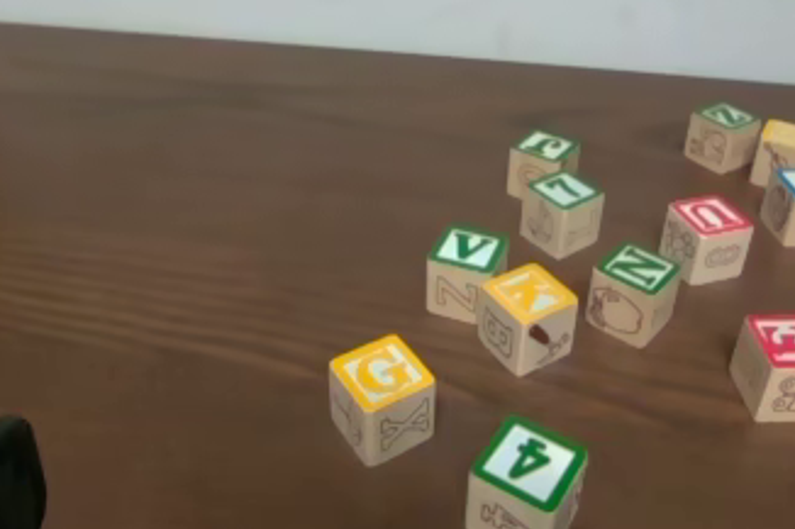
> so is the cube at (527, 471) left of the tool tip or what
nope
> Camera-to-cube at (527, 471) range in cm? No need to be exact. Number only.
26
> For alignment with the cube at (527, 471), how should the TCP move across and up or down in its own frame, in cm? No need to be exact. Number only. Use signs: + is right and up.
(4, -12)
